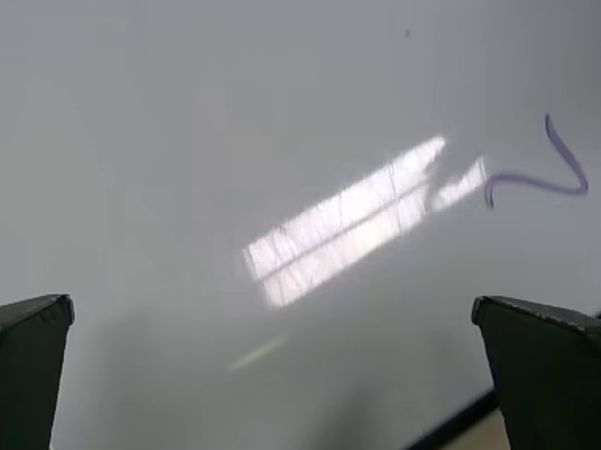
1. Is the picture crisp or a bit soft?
The picture is a bit soft and blurry.
2. How distant is the spot at pixel (49,187) from the whiteboard near (117,122), in cm?
2.3
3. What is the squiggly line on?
A shiny white surface
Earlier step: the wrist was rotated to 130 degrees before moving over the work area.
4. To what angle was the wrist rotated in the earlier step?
The wrist was rotated to 130 degrees.
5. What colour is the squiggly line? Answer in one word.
Purple
